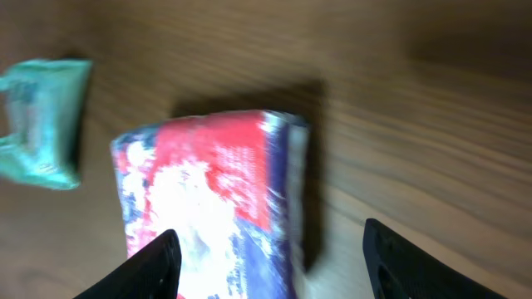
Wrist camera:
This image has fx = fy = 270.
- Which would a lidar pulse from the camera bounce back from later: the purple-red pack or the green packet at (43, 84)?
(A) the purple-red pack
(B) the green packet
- B
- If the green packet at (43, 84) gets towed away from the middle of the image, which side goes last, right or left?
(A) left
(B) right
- B
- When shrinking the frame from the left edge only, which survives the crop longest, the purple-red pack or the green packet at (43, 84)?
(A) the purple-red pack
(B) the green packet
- A
